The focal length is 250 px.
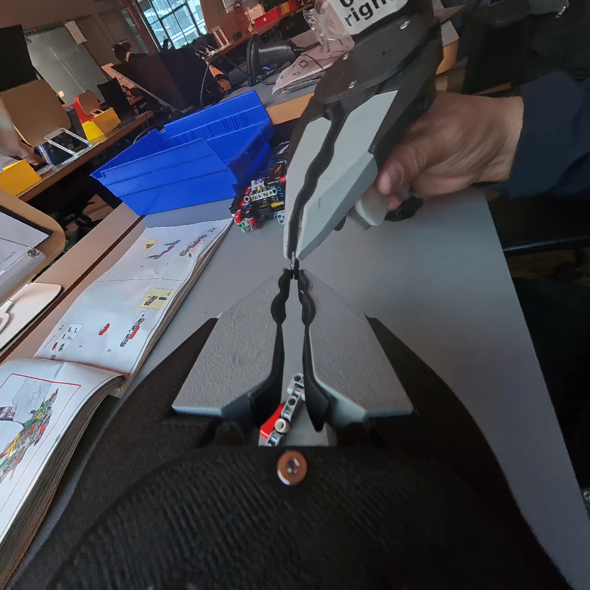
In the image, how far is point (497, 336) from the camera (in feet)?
0.529

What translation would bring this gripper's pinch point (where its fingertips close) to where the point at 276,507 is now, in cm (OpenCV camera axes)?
(-0.3, 5.3, -10.8)

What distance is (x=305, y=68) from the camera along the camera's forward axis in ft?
1.623

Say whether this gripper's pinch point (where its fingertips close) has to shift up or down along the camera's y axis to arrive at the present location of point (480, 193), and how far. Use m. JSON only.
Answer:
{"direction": "up", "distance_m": 0.086}

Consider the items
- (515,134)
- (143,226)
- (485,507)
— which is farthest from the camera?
(143,226)

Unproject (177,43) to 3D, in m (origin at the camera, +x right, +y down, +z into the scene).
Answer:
(-2.334, -5.008, 4.928)

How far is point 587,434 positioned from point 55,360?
485 millimetres

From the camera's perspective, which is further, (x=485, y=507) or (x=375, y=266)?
(x=375, y=266)

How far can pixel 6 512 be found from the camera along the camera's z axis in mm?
175

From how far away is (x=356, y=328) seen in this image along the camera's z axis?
0.298 ft

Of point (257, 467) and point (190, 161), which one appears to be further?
point (190, 161)

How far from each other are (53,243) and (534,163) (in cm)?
59.4

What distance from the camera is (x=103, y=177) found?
45.8cm

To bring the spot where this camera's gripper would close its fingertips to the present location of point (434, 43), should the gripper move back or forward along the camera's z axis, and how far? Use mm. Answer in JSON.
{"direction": "back", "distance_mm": 20}

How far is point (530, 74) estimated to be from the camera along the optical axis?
0.617 meters

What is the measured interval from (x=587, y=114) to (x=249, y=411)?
0.263m

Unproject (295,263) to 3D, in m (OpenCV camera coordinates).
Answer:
(0.000, -0.018, 0.139)

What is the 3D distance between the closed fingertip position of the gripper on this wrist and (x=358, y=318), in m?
0.067

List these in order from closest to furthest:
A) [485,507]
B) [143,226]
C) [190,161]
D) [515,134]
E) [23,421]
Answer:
[485,507]
[515,134]
[23,421]
[190,161]
[143,226]

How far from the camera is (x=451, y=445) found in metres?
0.057

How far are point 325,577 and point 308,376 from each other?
41 mm

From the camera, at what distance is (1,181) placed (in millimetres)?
1204

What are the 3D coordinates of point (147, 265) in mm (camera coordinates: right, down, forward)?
(-215, -43, 360)

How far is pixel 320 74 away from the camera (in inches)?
18.90

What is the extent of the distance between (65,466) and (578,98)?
0.444 meters

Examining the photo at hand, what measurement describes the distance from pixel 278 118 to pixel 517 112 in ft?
1.438

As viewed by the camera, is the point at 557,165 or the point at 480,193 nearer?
the point at 557,165
